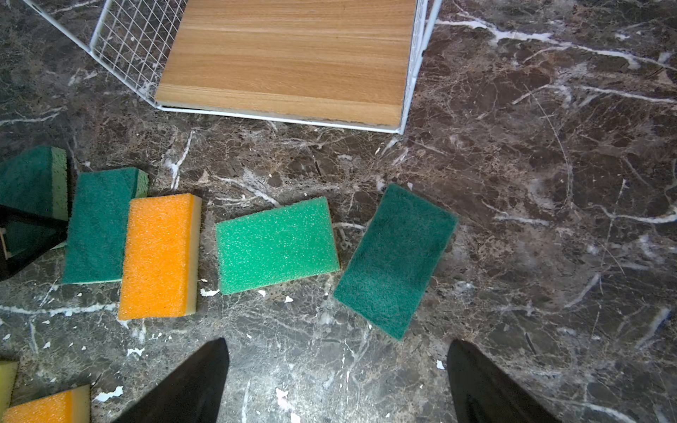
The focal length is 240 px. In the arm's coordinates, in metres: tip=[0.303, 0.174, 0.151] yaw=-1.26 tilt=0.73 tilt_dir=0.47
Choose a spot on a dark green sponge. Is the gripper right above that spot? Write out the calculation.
Dark green sponge: pixel (396, 260)
Going straight down, the gripper lands at: (353, 312)
Error right in the picture ≈ 0.041 m
Error up in the picture ≈ 0.045 m
Picture right, in the arm's axes = (cos(yaw), sin(yaw)) = (cos(-1.26), sin(-1.26)) = (0.306, -0.952)
Picture up, in the arm's axes = (-sin(yaw), cos(yaw)) = (0.952, 0.306)
Move = error right × picture right + error up × picture up = 0.041 × (0.306, -0.952) + 0.045 × (0.952, 0.306) = (0.055, -0.025) m
New position = tip + move = (0.303, 0.174) + (0.055, -0.025) = (0.358, 0.149) m
Length of the move = √(0.055² + (-0.025)²) = 0.060 m
Lined up (within 0.02 m)? 0.060 ≥ 0.02, so no
